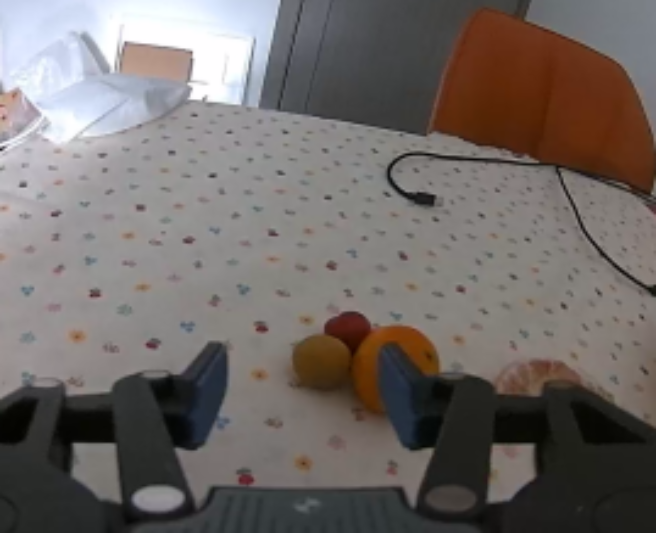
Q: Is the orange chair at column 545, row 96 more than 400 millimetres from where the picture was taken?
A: yes
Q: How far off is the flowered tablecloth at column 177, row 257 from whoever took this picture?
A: about 285 millimetres
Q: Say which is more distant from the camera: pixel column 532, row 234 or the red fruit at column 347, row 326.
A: pixel column 532, row 234
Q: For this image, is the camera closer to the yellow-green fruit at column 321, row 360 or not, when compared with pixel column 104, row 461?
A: no
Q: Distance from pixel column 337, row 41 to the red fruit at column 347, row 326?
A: about 1586 millimetres
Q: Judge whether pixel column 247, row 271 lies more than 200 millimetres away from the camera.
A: yes
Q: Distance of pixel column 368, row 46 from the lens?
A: about 1634 millimetres
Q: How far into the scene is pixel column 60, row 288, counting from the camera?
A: about 238 millimetres
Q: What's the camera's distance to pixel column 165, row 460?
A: about 70 millimetres
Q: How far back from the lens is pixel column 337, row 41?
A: about 1609 millimetres
